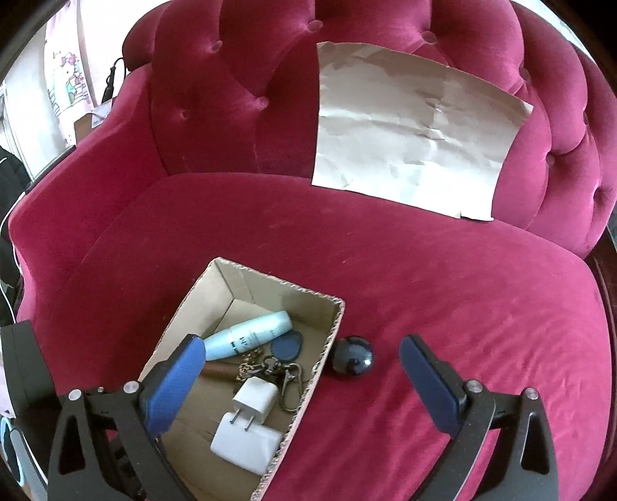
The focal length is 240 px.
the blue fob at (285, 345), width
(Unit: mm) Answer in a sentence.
Side to side, the width of the blue fob at (285, 345) is about 33 mm.

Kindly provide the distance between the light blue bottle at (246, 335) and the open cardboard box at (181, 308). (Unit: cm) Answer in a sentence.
Measured in 3D, the distance from the light blue bottle at (246, 335) to the open cardboard box at (181, 308) is 6 cm.

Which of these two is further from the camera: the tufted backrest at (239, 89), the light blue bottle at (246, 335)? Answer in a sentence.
Checking the tufted backrest at (239, 89) against the light blue bottle at (246, 335), the farther from the camera turns out to be the tufted backrest.

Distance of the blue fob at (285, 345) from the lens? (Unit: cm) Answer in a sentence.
The estimated depth of the blue fob at (285, 345) from the camera is 21 cm.

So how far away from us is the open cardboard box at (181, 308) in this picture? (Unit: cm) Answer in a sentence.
The open cardboard box at (181, 308) has a depth from the camera of 17 cm.

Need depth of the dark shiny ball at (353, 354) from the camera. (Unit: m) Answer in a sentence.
The depth of the dark shiny ball at (353, 354) is 0.18 m.

